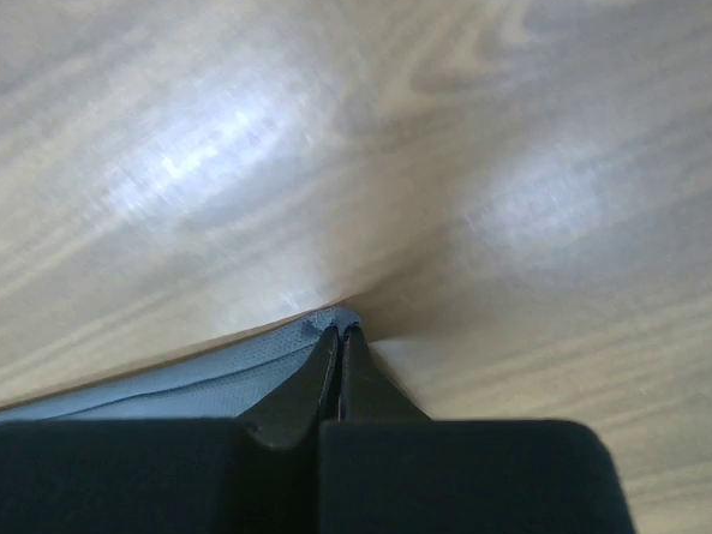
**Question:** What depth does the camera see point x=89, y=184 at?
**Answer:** 0.142 m.

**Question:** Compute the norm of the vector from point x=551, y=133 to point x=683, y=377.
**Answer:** 0.090 m.

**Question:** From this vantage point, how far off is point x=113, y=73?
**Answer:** 0.127 m.

